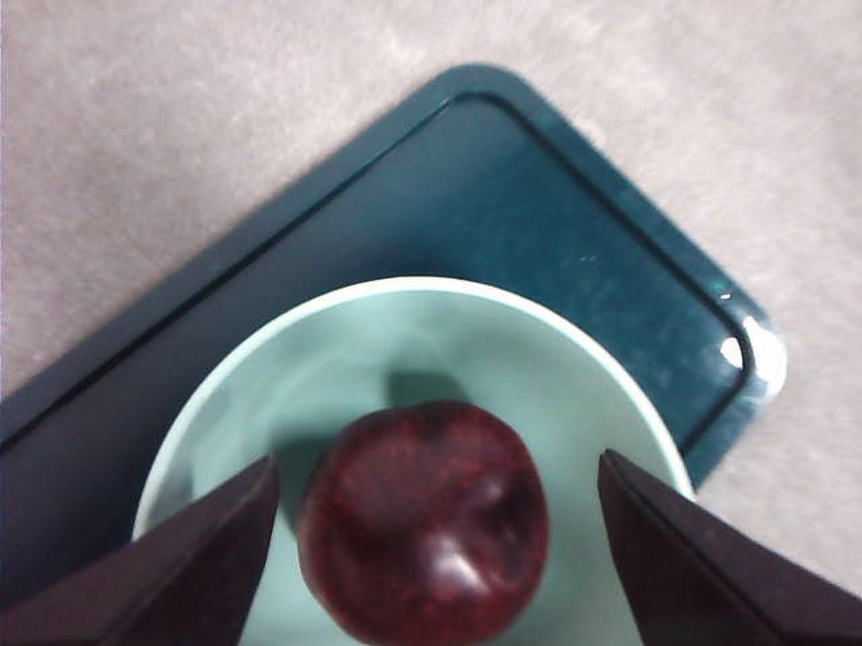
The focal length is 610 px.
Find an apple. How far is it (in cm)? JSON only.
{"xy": [423, 514], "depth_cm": 12.7}
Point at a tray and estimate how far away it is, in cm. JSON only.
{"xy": [472, 182], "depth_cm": 22.2}
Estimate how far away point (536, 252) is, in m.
0.218
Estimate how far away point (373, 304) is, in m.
0.150
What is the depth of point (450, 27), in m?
0.242
